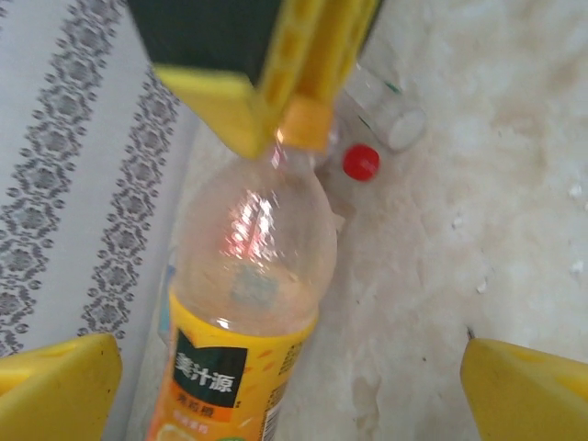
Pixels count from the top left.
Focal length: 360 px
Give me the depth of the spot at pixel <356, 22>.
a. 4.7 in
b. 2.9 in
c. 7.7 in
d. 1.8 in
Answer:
a
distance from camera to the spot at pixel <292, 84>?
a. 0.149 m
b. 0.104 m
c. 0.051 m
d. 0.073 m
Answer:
b
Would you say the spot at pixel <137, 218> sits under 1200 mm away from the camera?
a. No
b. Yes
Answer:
b
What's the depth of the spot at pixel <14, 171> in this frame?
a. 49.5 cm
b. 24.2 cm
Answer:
a
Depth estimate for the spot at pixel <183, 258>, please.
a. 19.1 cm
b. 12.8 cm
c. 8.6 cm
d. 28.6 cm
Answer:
b
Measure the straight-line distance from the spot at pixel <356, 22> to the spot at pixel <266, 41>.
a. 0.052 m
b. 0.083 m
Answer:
a
